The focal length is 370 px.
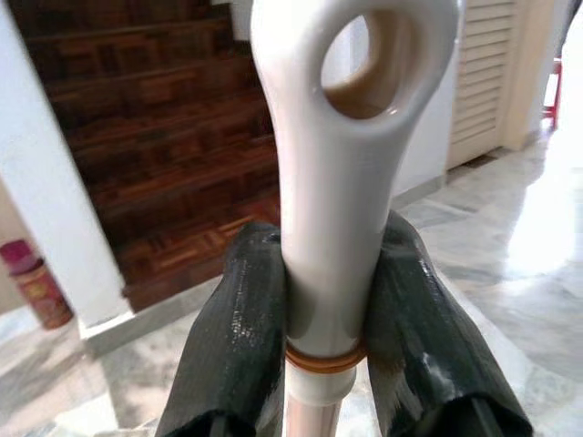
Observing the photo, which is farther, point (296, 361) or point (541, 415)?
point (541, 415)

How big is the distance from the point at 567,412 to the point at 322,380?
3.299 ft

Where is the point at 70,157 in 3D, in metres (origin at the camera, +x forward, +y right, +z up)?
(0.872, -0.529, 0.135)

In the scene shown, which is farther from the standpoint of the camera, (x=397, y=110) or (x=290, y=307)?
(x=290, y=307)

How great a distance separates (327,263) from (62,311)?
1395 mm

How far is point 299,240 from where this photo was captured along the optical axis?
0.229 ft

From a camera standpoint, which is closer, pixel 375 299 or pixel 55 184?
pixel 375 299

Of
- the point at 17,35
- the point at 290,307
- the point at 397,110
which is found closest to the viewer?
the point at 397,110

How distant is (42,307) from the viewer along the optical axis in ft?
3.78

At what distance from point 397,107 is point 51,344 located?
1370 millimetres

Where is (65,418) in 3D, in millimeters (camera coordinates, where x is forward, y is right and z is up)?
(905, -562, -497)

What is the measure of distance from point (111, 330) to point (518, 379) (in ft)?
3.48

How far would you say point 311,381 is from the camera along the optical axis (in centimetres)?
9.5

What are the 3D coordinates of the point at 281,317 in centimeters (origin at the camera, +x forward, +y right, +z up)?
(6.5, -0.2, -1.8)

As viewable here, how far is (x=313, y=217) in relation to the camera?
0.07m

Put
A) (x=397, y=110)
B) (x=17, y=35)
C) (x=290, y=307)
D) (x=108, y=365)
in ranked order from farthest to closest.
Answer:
(x=108, y=365) → (x=17, y=35) → (x=290, y=307) → (x=397, y=110)

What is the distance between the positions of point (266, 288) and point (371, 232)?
0.02m

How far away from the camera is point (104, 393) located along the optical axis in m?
0.95

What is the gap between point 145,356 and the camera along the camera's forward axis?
3.420 feet

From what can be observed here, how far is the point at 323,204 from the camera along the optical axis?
6.3cm

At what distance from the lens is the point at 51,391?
97.8cm

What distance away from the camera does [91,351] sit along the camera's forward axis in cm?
104.0
